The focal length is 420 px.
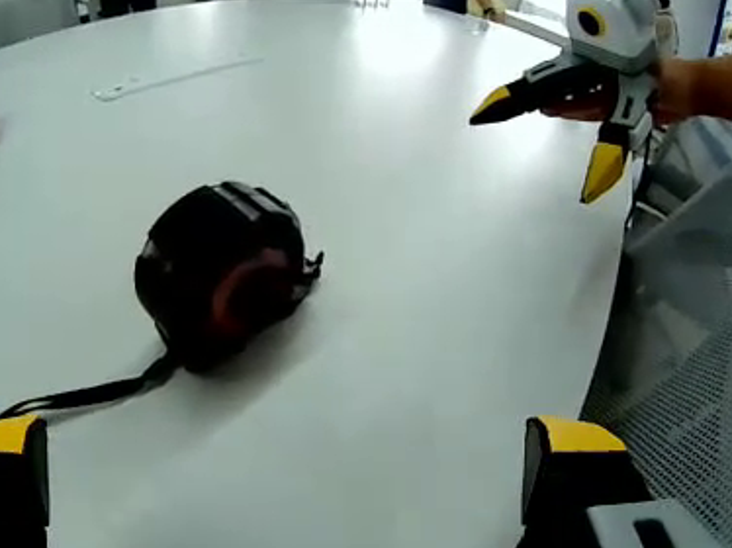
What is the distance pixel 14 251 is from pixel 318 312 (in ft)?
0.754

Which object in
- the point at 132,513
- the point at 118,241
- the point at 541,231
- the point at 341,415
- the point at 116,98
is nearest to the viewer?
the point at 132,513

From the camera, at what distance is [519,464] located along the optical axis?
0.202 meters

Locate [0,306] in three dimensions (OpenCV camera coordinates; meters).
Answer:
(-0.232, 0.028, 0.190)

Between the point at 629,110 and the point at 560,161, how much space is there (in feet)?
0.781

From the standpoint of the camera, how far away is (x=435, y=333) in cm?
25.5

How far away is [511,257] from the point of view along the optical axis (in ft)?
1.071

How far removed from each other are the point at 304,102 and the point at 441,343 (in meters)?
0.367

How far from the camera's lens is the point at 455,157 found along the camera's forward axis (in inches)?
17.36

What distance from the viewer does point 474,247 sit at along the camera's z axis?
0.326 m

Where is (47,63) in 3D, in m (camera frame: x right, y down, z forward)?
(-0.570, -0.379, 0.514)

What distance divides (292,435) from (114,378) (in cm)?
9.9

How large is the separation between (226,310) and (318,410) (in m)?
0.071

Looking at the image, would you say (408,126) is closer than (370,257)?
No

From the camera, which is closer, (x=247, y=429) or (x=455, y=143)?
(x=247, y=429)

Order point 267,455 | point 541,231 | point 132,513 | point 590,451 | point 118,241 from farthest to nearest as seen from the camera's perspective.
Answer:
point 541,231, point 118,241, point 267,455, point 132,513, point 590,451

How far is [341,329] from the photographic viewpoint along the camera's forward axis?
24.4 cm

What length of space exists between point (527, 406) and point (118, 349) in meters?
0.239

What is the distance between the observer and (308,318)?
24.5 centimetres

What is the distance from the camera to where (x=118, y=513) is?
0.138 m

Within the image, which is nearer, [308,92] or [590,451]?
[590,451]

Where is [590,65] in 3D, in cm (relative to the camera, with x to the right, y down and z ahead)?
(19.9, -16.7, 28.2)

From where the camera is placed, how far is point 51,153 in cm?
31.6
